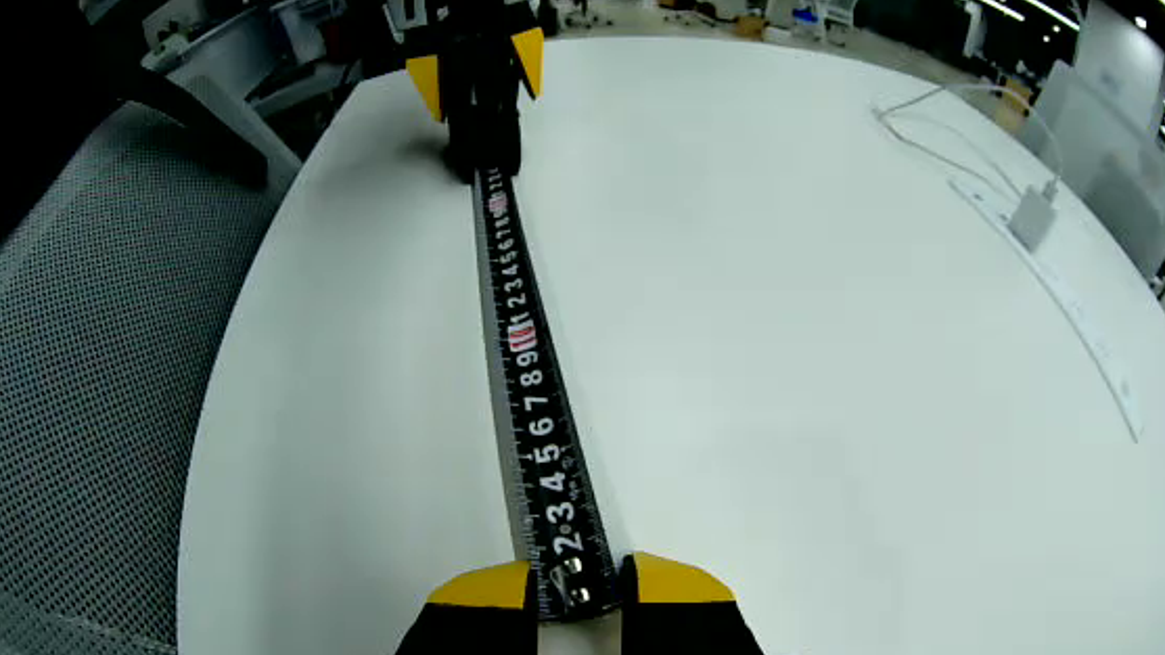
Let me know whether the tape measure exceeds 4 centimetres in width.
No

Depth estimate for the tape measure, please. (Unit: centimeters)
About 13.5 centimetres

